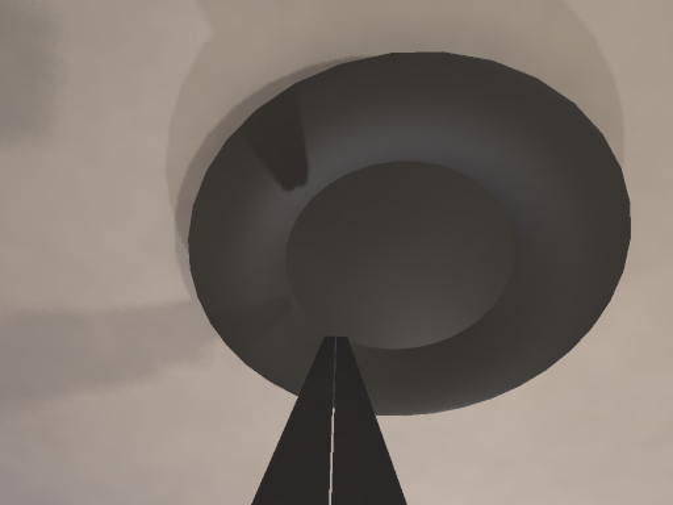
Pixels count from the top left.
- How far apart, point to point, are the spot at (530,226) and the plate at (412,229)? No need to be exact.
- 2 inches
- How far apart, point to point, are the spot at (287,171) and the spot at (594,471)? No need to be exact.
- 11 inches
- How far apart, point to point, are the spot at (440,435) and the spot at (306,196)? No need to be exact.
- 7 inches
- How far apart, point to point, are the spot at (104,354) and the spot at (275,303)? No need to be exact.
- 4 inches
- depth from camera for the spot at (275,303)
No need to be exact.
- 7 inches
